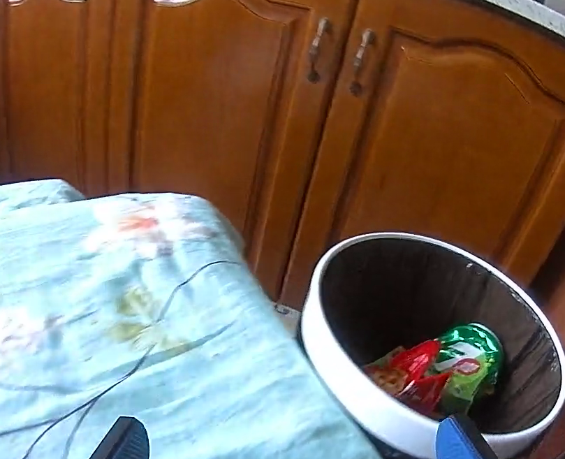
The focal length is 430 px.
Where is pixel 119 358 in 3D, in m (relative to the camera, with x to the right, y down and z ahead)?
(-0.099, 0.075, 0.238)

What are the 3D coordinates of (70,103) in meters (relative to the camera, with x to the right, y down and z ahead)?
(-0.478, -0.306, 0.874)

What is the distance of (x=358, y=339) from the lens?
0.386 m

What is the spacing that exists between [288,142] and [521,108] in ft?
1.282

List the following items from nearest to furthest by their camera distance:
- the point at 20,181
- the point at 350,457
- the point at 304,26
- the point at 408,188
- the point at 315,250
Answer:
1. the point at 350,457
2. the point at 304,26
3. the point at 408,188
4. the point at 315,250
5. the point at 20,181

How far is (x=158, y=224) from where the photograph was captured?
1.168ft

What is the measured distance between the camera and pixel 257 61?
69.0cm

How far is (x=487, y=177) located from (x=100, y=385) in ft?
2.051

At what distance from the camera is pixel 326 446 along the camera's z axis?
212 mm

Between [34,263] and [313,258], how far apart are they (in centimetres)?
59.9

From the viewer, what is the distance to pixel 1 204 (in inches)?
17.21

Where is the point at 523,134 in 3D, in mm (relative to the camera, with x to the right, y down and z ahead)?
(365, -161, 582)

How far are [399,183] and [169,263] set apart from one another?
486 mm

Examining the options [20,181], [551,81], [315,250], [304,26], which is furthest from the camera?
[20,181]

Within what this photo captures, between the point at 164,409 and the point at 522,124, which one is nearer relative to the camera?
the point at 164,409

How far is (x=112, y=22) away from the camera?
74.4 cm

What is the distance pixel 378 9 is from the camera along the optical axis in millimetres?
581

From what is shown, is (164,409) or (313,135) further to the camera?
(313,135)

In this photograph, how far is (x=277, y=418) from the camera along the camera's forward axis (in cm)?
22.2

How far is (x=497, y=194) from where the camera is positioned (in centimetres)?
64.2

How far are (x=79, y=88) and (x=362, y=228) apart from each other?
67.4 cm

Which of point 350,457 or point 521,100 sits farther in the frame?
point 521,100

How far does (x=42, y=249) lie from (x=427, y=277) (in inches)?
12.79
